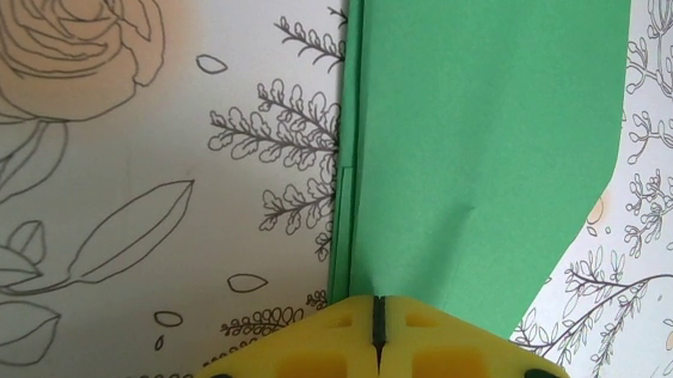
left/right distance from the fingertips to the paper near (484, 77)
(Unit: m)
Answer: It comes to 0.024 m to the right.
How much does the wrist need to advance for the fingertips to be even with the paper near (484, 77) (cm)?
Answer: 3.0 cm or so.
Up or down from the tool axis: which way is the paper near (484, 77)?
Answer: You'd move up.
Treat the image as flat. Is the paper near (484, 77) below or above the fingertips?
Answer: The paper near (484, 77) appears above the fingertips in the image.
